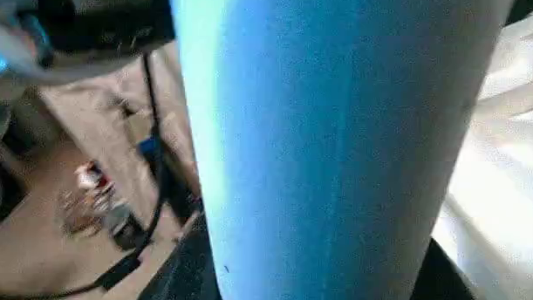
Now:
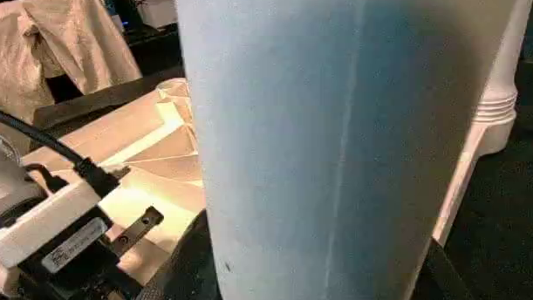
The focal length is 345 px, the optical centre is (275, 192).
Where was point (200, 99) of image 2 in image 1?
moved
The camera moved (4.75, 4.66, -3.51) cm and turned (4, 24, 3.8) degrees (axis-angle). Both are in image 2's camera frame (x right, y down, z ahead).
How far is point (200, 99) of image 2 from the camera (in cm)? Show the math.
In image 1: it moved, so can't triangulate
Depth by eye ≈ 5.1 cm
